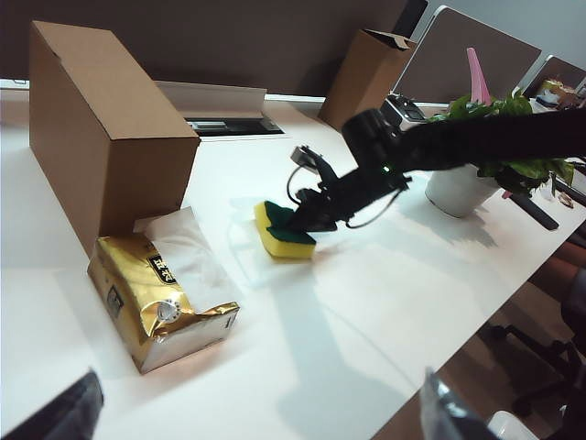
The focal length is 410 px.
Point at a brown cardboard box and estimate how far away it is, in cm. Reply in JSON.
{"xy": [113, 146], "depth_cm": 37.5}
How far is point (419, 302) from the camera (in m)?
0.672
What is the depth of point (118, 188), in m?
0.411
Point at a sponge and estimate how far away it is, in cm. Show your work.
Pixel: (284, 243)
Endpoints: (259, 203), (300, 258)
Size in the image = sqrt((300 - 259)**2 + (258 - 203)**2) = 69 px
Real size ~ 10.3 cm
Distance = focal length * real size / size in the image = 410 * 10.3 / 69 = 61.2 cm
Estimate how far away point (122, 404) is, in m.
0.374
